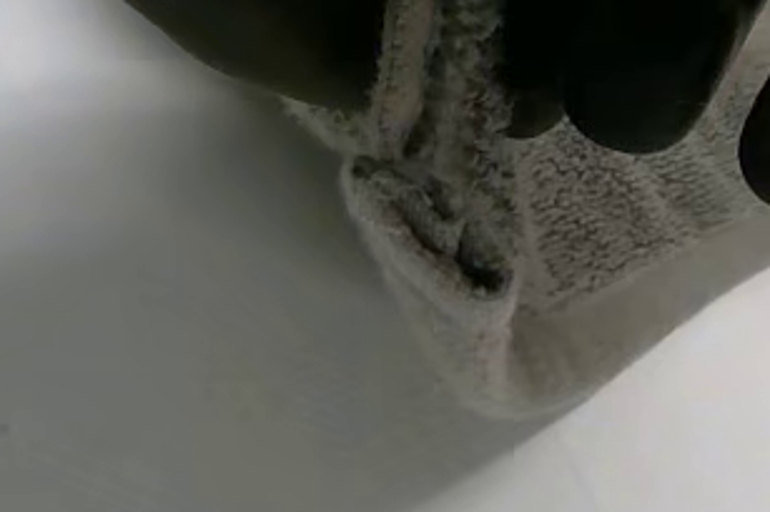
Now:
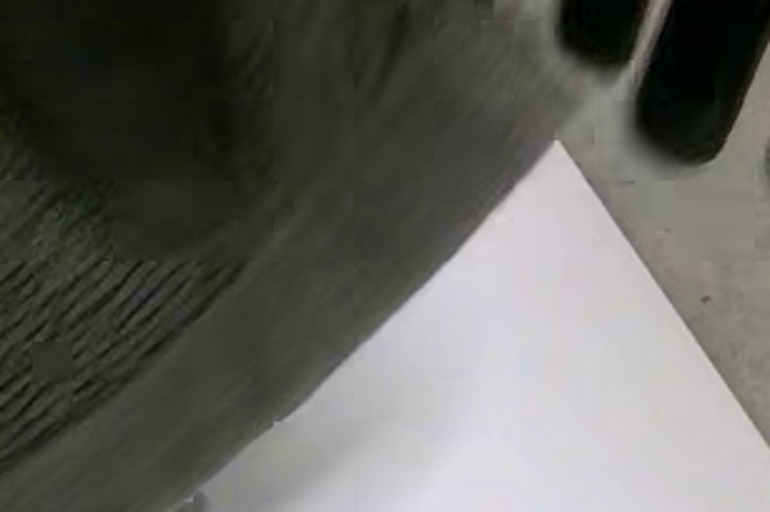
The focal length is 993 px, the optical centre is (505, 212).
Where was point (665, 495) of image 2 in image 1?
out of view
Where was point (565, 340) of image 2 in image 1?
out of view
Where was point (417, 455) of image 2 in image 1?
out of view
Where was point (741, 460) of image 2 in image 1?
out of view
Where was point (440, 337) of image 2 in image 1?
out of view
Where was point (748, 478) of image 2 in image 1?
out of view
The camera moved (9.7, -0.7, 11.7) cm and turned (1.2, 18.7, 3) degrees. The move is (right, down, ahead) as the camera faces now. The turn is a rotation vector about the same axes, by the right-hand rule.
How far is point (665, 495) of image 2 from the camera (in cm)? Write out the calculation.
Same point in image 1: out of view, so can't triangulate
Depth by eye ≈ 42.1 cm
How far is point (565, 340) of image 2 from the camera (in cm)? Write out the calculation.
Same point in image 1: out of view, so can't triangulate
Depth by eye ≈ 42.9 cm
